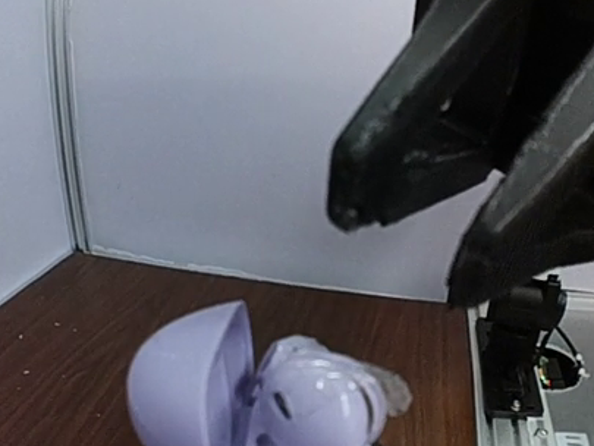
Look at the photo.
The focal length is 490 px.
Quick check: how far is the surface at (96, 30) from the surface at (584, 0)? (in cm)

84.9

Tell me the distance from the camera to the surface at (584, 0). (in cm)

9.0

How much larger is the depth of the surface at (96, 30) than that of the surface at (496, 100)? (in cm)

66.6

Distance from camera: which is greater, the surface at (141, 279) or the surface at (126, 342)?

surface at (141, 279)

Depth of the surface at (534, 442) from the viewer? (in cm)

45.0

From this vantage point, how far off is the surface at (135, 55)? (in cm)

77.1

